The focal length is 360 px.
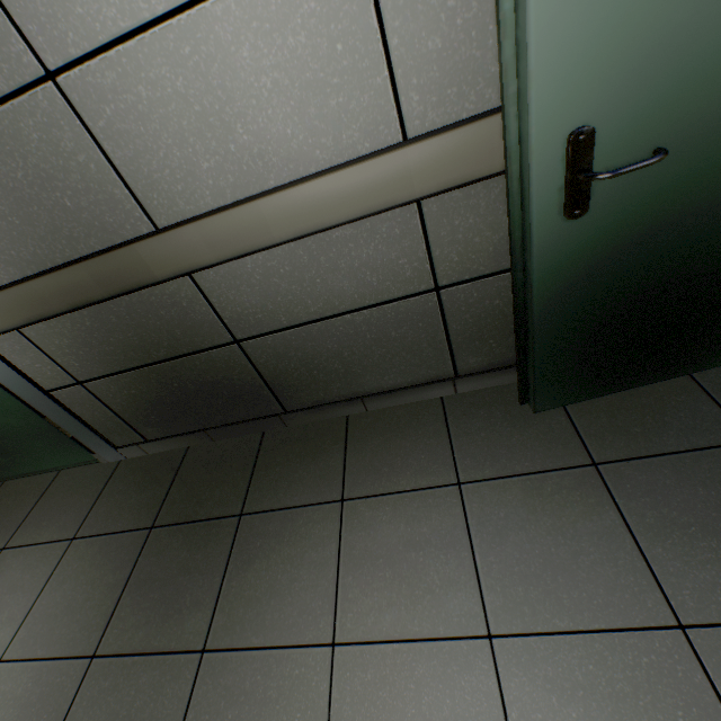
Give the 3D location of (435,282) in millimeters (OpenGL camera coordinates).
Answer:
(295, 309, -1421)

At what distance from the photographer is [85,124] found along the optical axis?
1.10 m

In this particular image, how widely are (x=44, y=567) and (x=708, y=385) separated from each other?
314 cm

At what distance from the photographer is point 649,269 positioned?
1140 millimetres

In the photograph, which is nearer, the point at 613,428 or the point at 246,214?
the point at 246,214

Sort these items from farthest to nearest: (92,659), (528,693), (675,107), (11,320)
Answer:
(11,320)
(92,659)
(528,693)
(675,107)

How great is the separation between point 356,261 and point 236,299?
0.53m

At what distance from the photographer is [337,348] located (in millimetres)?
1654

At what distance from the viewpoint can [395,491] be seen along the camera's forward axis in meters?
1.52

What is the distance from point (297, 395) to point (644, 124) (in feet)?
5.28

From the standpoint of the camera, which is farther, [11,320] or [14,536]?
[14,536]

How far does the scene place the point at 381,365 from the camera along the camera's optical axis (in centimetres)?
172

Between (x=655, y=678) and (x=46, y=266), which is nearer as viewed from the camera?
(x=655, y=678)

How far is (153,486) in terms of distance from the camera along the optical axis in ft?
6.54

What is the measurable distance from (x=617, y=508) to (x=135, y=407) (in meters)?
2.23

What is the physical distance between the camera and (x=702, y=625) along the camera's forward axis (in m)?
0.96

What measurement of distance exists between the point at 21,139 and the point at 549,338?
185 centimetres

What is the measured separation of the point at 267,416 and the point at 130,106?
55.1 inches

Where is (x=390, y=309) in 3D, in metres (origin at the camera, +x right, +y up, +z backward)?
(0.12, 0.21, -1.51)

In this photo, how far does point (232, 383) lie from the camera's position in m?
1.82

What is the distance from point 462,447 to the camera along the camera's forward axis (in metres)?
1.57

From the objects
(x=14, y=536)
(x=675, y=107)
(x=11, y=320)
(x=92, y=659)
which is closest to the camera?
(x=675, y=107)

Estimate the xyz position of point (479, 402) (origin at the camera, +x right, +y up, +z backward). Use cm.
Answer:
(57, -20, -172)
